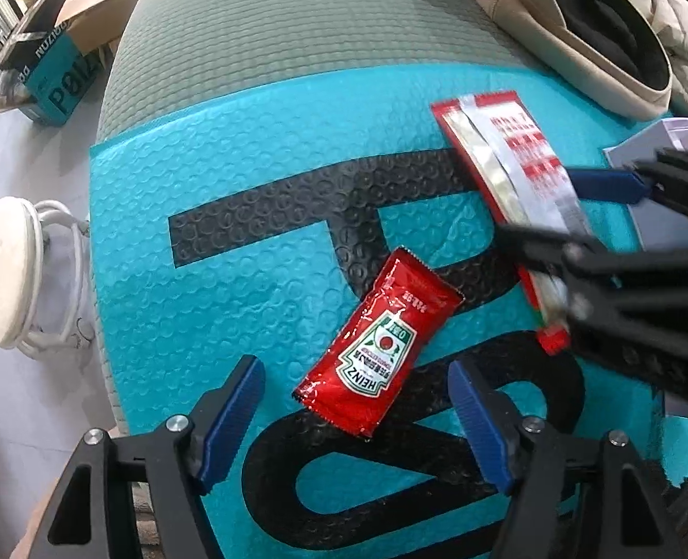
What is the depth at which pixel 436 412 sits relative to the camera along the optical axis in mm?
129

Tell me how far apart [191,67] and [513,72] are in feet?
0.682

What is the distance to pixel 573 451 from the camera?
6.1 centimetres

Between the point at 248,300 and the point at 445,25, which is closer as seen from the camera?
the point at 248,300

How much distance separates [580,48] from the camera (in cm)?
13.2

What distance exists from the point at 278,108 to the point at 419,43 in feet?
0.339

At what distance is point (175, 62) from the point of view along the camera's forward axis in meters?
0.141

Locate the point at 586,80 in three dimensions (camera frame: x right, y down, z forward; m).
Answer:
(0.181, -0.151, 0.150)

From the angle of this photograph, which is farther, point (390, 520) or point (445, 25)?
point (445, 25)

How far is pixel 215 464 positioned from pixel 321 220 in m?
0.102

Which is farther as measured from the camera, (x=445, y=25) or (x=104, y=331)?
(x=445, y=25)

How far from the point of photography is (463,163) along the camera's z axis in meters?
0.144

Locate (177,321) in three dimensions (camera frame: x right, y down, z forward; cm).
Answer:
(-7.3, 1.8, 12.4)

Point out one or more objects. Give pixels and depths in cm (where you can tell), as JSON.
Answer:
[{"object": "teal bubble mailer", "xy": [203, 229], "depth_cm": 13.0}, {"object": "white stool", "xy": [2, 277]}, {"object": "red Heinz ketchup sachet", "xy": [381, 348], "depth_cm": 12.2}, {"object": "packet", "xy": [510, 173], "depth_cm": 12.6}]

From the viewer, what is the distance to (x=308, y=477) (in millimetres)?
121

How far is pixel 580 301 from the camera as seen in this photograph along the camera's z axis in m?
0.084

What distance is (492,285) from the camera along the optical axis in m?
0.138

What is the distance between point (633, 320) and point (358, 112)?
0.148 metres
